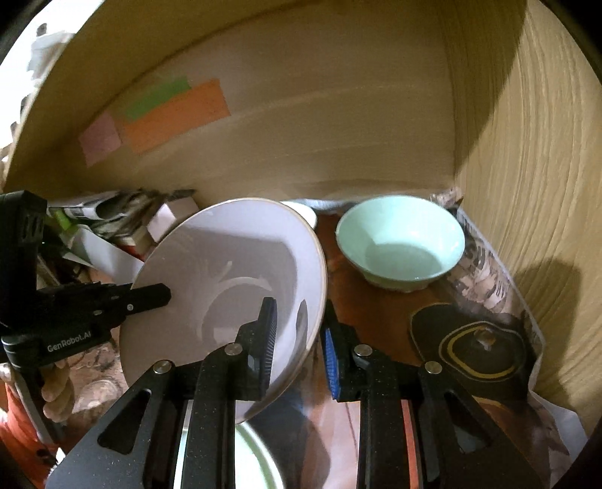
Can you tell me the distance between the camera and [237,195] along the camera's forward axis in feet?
1.213

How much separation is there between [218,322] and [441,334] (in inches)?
7.83

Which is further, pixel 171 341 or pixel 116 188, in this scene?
pixel 116 188

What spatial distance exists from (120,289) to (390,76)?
0.373 metres

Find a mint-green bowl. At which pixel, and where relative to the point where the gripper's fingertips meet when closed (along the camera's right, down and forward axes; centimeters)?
(401, 241), offset (13.7, -4.7, 14.8)

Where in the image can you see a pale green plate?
[256, 463]

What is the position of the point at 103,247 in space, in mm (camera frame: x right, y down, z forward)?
(-326, -4, 299)

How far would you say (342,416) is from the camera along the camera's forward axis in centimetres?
14.4

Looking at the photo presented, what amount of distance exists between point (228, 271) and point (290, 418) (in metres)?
0.134

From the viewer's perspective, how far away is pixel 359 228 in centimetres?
27.9

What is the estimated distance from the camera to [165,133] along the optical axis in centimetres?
30.7

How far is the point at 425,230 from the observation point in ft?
0.843

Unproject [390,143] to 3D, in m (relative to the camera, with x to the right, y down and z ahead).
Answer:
(0.133, -0.146, 0.276)

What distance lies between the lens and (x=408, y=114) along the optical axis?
244 mm

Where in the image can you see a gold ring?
[474,350]

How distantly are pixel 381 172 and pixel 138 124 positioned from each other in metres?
0.411

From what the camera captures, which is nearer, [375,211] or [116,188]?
[375,211]

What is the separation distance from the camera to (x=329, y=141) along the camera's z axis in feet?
0.962

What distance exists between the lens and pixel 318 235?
343mm

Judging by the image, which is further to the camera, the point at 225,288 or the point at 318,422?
the point at 225,288
